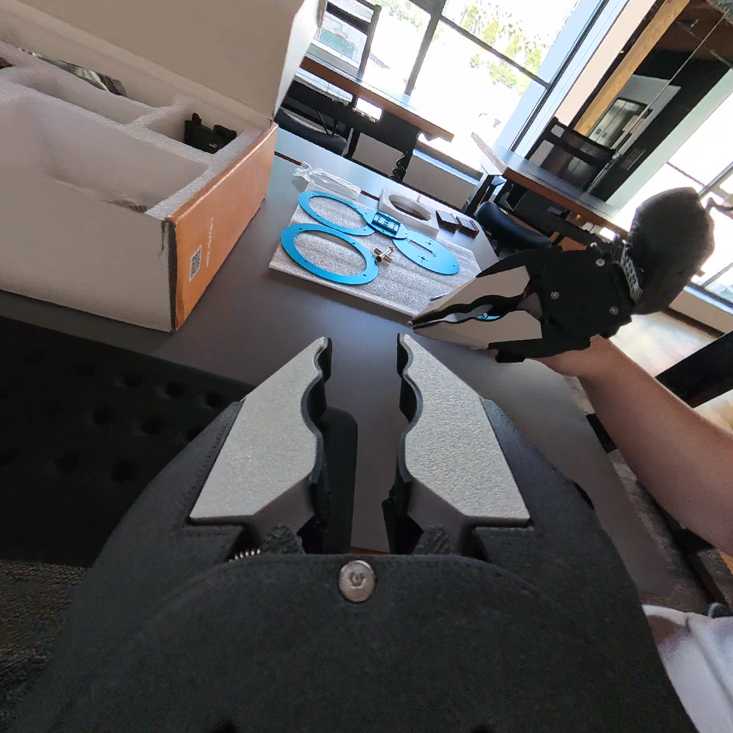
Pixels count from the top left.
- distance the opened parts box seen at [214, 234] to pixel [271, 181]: 11.1 inches
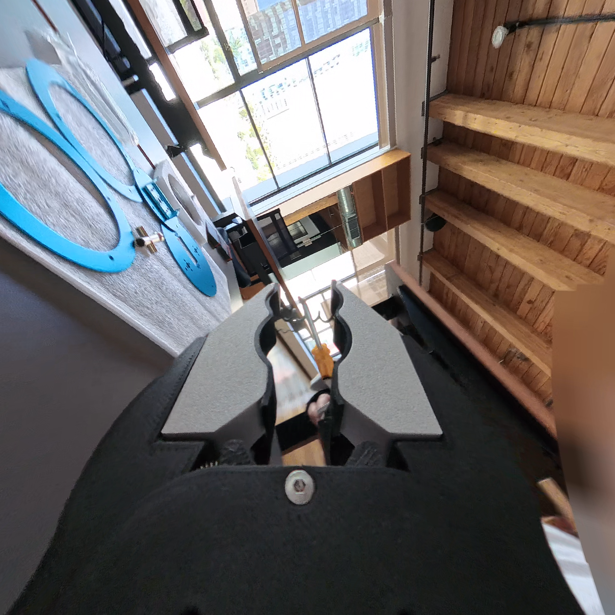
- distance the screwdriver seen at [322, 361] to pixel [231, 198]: 67.4 inches
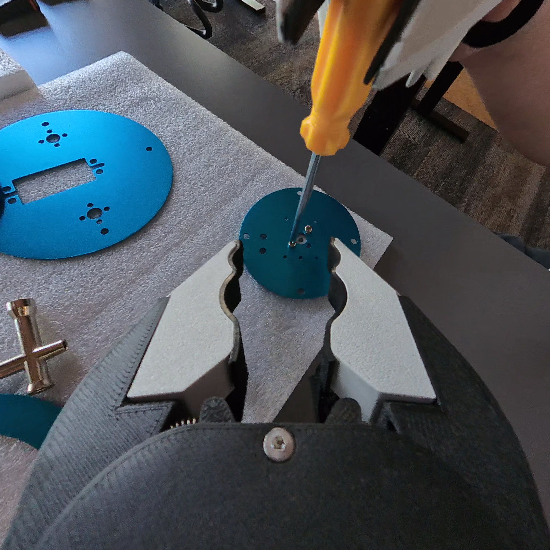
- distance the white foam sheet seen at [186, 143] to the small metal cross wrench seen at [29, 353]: 6.2 inches
